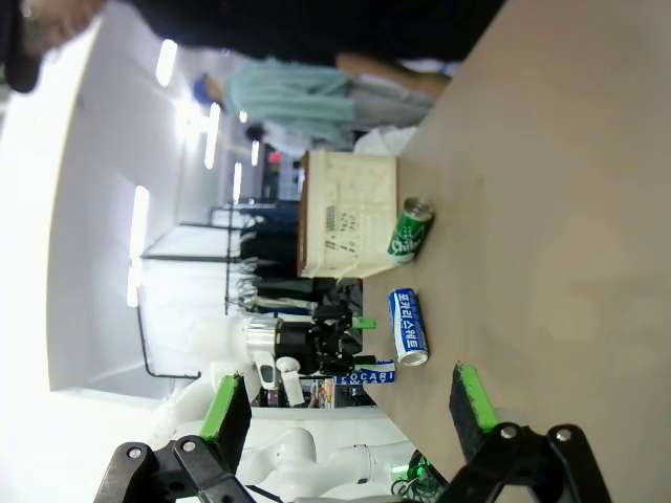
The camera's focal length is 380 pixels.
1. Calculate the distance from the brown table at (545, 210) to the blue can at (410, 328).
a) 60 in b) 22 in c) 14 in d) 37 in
c) 14 in
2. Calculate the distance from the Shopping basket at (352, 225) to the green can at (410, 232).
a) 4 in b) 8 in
b) 8 in
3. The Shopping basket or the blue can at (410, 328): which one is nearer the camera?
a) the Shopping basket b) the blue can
b) the blue can
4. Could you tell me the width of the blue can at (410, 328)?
2 in
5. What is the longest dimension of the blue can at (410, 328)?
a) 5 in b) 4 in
a) 5 in
